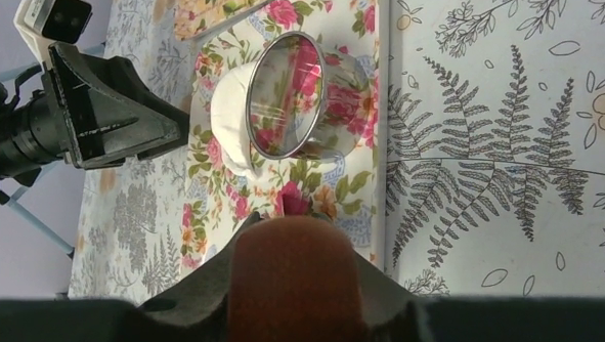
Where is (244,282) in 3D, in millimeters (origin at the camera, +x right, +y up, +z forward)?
(-10, -19, 76)

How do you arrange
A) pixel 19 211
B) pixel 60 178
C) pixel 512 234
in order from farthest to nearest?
pixel 60 178
pixel 19 211
pixel 512 234

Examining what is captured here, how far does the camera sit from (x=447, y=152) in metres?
0.201

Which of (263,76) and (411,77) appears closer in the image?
(411,77)

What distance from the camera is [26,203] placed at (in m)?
0.725

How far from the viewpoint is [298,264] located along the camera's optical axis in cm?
7.6

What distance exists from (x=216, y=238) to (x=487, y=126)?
0.753 feet

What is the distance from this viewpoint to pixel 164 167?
0.460 meters

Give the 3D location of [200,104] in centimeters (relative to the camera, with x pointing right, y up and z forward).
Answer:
(-9.1, 5.8, 38.9)

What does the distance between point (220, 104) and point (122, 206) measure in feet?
0.983

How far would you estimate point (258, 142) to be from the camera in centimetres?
26.5

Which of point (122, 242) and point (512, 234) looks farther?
point (122, 242)

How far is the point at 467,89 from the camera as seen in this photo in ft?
0.644

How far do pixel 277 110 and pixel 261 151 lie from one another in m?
0.036

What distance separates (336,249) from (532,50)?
141mm

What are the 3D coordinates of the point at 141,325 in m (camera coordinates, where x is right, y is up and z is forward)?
(-0.013, -0.012, 0.035)

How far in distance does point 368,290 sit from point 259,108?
204 millimetres

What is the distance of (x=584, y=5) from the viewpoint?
163mm

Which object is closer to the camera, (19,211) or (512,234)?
(512,234)

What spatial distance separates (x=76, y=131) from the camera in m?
0.350

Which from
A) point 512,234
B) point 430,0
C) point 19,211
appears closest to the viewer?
point 512,234

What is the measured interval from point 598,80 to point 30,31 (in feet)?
1.301

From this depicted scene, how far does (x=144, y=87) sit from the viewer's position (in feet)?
1.299
